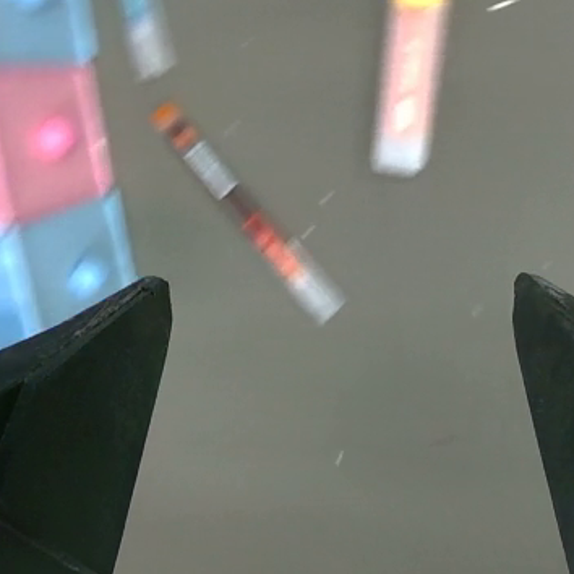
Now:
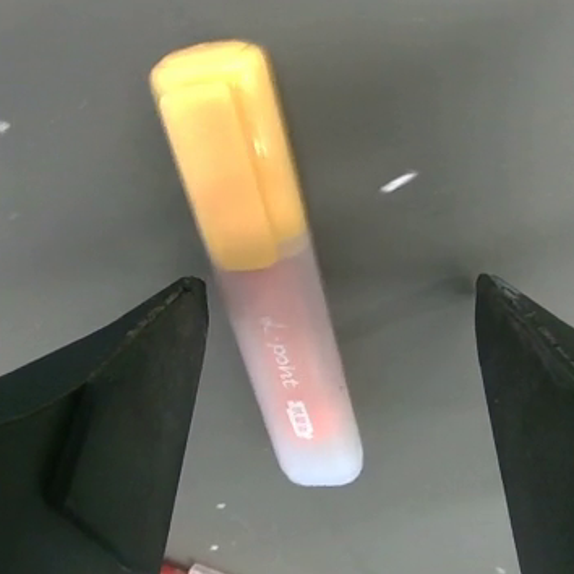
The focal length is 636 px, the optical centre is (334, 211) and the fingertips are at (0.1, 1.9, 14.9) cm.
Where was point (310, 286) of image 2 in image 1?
[440, 28]
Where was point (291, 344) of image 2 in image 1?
[416, 56]
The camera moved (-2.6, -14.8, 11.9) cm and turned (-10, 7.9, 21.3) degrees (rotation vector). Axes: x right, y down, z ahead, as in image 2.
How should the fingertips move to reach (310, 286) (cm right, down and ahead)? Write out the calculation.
Same point in image 1: (440, 28)
Lens distortion: small
Without the rotation = (440, 28) rotated by (10, -7.9, -21.3) degrees = (258, -108)
Parallax in y = -108 - 286 = -394 px
Pixels from centre = -108 - 211 = -319 px
Depth = (focal length * move down - pixels from centre * move ahead) / parallax = (636 * (-14.8) - (-319) * 11.9) / (-394) = (-9412.8 - (-3796.1)) / (-394) = -5616.7 / (-394) = 14.3 cm
Right of the camera = (x - centre x) * depth / focal length = (310 - 334) * 14.3 / 636 = -0.5 cm
Down from the camera = (y - centre y) * depth / focal length = (286 - 211) * 14.3 / 636 = 1.7 cm
Offset = (right, down, depth) - fingertips = (-0.5, 1.7, 14.3) - (0.1, 1.9, 14.9) = (-0.6, -0.2, -0.6) cm
Is that point where the fingertips would close? yes
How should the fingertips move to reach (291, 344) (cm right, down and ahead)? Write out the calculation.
Same point in image 1: (416, 56)
Lens distortion: small
Without the rotation = (416, 56) rotated by (10, -7.9, -21.3) degrees = (245, -70)
Parallax in y = -70 - 344 = -414 px
Pixels from centre = -70 - 211 = -281 px
Depth = (focal length * move down - pixels from centre * move ahead) / parallax = (636 * (-14.8) - (-281) * 11.9) / (-414) = (-9412.8 - (-3343.9)) / (-414) = -6068.9 / (-414) = 14.7 cm
Right of the camera = (x - centre x) * depth / focal length = (291 - 334) * 14.7 / 636 = -1.0 cm
Down from the camera = (y - centre y) * depth / focal length = (344 - 211) * 14.7 / 636 = 3.1 cm
Offset = (right, down, depth) - fingertips = (-1.0, 3.1, 14.7) - (0.1, 1.9, 14.9) = (-1.1, 1.2, -0.2) cm
Is that point where the fingertips would close? yes
